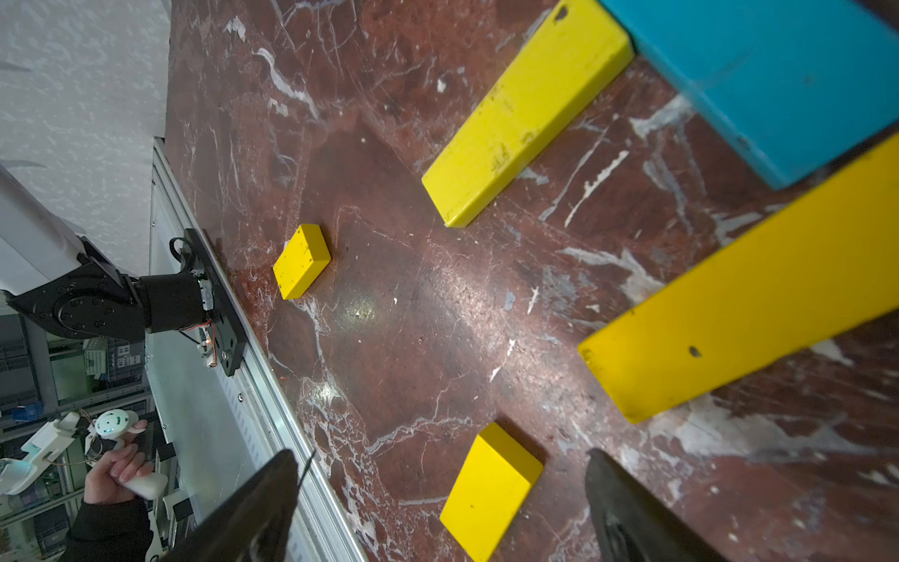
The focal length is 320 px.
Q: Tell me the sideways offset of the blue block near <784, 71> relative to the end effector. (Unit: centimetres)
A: 8.7 centimetres to the right
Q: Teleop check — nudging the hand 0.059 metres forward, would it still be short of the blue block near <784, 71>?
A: no
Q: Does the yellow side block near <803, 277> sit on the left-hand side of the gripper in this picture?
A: no
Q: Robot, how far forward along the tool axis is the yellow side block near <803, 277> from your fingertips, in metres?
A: 0.012 metres
